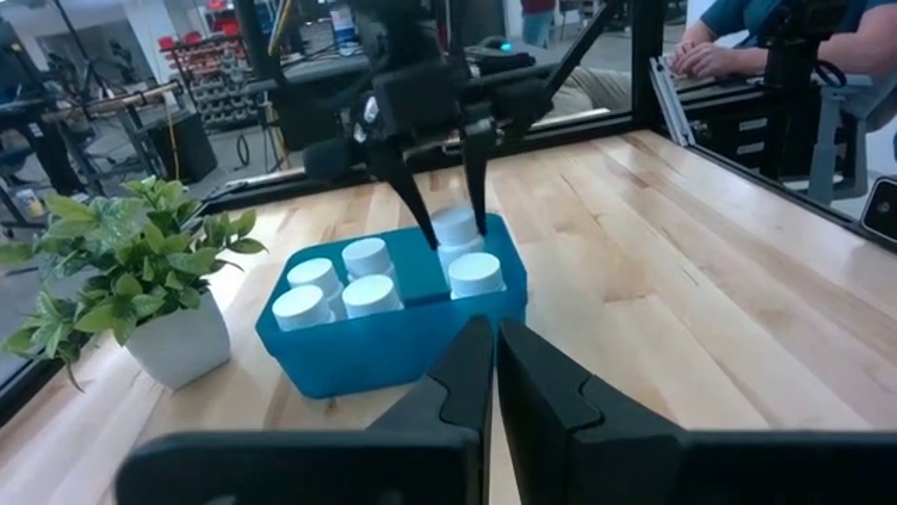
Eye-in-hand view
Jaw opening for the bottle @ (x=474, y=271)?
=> 3.5 centimetres
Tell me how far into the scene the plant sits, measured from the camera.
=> 30.4 centimetres
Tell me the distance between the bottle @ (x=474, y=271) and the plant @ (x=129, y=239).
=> 23.4 centimetres
